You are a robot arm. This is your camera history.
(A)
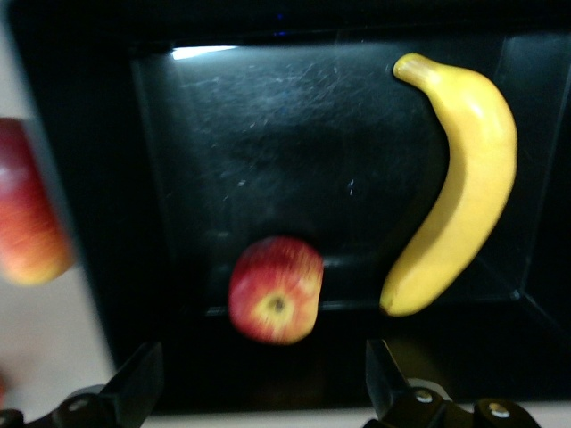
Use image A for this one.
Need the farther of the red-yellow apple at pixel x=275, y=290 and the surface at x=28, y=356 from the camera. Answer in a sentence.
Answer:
Between the red-yellow apple at pixel x=275, y=290 and the surface at x=28, y=356, the one lying at greater depth is the surface at x=28, y=356.
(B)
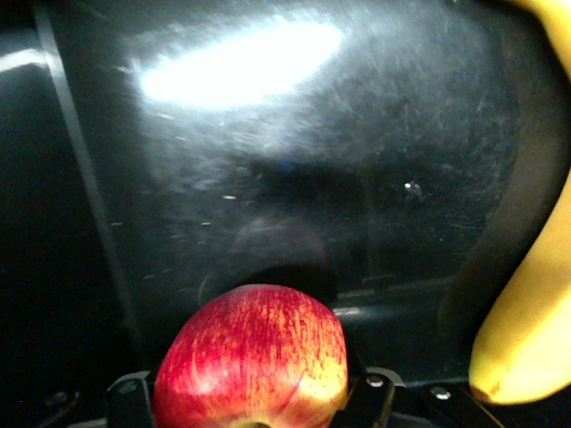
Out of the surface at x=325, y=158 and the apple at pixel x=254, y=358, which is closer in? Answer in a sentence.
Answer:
In the comparison between the surface at x=325, y=158 and the apple at pixel x=254, y=358, the closer to the camera is the apple at pixel x=254, y=358.
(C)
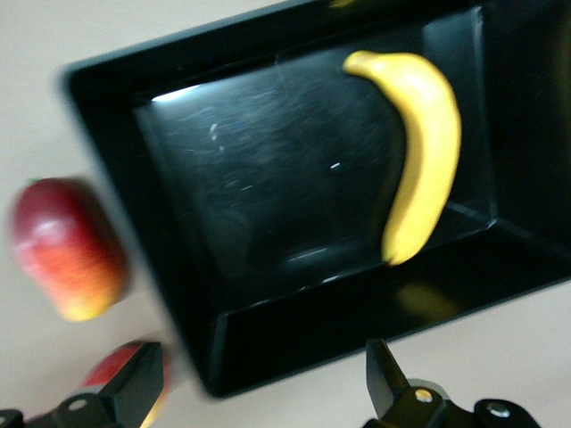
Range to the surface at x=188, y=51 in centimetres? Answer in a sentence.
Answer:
The estimated depth of the surface at x=188, y=51 from the camera is 20.7 cm.
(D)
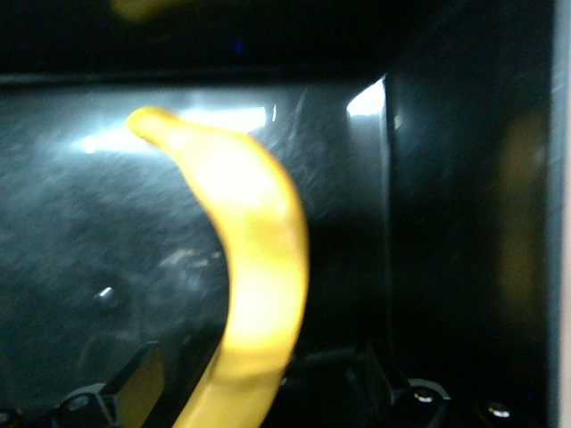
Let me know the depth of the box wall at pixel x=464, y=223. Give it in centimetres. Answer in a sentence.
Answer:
The photo places the box wall at pixel x=464, y=223 at a depth of 12.5 cm.
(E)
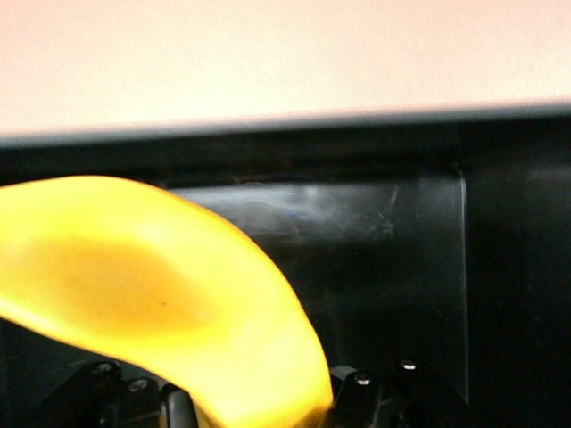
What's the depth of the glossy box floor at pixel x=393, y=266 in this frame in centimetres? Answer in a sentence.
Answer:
Relative to the camera, the glossy box floor at pixel x=393, y=266 sits at a depth of 20.7 cm.
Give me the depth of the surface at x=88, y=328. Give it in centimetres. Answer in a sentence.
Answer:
The surface at x=88, y=328 lies at roughly 8.9 cm from the camera.
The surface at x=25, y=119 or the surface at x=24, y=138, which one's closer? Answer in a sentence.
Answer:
Weighing the surface at x=24, y=138 against the surface at x=25, y=119 for camera distance, the nearer is the surface at x=24, y=138.
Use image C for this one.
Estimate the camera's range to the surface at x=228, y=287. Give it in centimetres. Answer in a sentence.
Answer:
The surface at x=228, y=287 has a depth from the camera of 33.8 cm.
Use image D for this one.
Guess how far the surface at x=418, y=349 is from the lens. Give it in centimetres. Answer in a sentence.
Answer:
The distance from the camera to the surface at x=418, y=349 is 16.4 cm.
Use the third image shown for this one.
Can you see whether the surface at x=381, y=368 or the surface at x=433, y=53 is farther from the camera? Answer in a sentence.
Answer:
Of the surface at x=381, y=368 and the surface at x=433, y=53, the camera is farther from the surface at x=433, y=53.
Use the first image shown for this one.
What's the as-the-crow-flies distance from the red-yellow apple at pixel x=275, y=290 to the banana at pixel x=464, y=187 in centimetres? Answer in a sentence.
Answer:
The direct distance between the red-yellow apple at pixel x=275, y=290 and the banana at pixel x=464, y=187 works out to 14.4 cm.
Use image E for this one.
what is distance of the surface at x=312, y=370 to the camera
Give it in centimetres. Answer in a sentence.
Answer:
From where the picture was taken, the surface at x=312, y=370 is about 9.8 cm away.
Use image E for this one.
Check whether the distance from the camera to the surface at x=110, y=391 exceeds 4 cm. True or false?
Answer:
true
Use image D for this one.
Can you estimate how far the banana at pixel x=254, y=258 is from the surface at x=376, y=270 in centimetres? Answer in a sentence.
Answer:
Between the surface at x=376, y=270 and the banana at pixel x=254, y=258, the distance is 7.4 cm.
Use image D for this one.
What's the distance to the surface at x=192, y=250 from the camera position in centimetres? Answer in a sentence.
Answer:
The surface at x=192, y=250 sits 17.6 cm from the camera.
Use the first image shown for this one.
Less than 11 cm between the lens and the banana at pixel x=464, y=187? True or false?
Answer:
false
